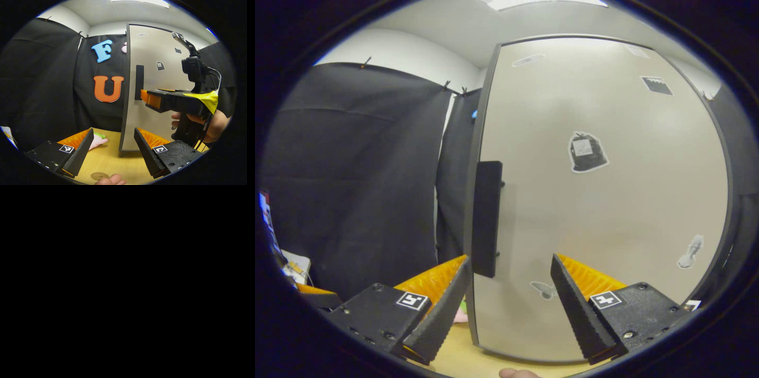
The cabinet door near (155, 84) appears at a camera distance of 324mm.
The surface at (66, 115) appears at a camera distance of 678mm.
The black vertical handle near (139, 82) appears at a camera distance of 320mm.
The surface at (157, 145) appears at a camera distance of 78mm.
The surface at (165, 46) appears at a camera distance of 317mm.
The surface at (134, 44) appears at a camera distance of 327mm.
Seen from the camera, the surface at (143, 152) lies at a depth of 82mm.
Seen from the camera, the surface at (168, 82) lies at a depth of 320mm.
